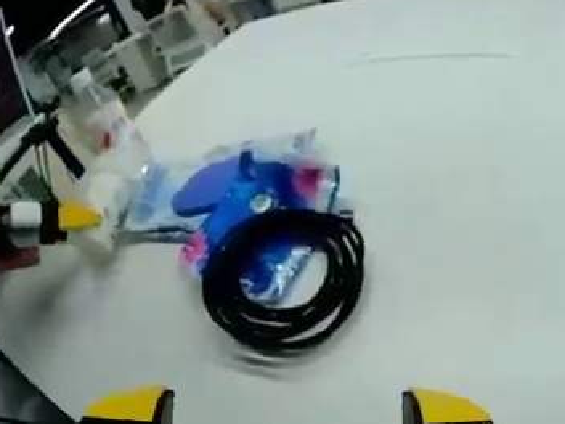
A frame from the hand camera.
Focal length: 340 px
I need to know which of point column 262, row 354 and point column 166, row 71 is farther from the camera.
It's point column 166, row 71.
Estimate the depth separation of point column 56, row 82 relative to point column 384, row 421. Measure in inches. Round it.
Estimated 158 in.
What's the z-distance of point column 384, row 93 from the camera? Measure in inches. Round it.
16 in, roughly.
